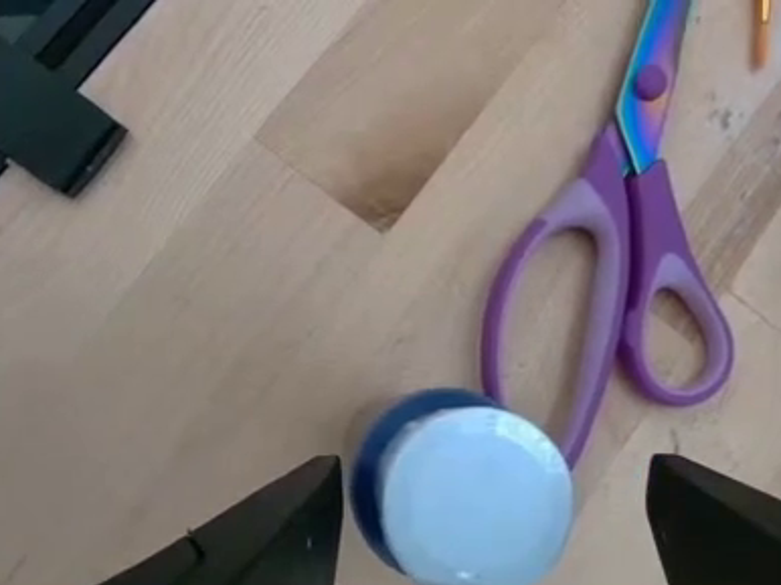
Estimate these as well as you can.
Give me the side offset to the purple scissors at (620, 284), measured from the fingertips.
Right 4.5 cm.
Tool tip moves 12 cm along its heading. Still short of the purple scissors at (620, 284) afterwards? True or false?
False.
